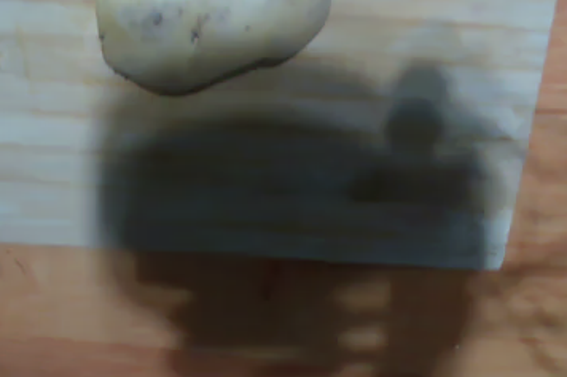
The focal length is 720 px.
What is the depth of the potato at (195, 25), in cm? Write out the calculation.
Real size ≈ 9.9 cm
Edges: (99, 25), (322, 25)
Size in pixels = 322 - 99 = 223 px
Depth = focal length · real size / size in pixels = 720 · 9.9 / 223 = 32.0 cm
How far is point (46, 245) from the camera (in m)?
0.420
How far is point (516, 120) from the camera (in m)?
0.384
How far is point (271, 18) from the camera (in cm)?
30.9
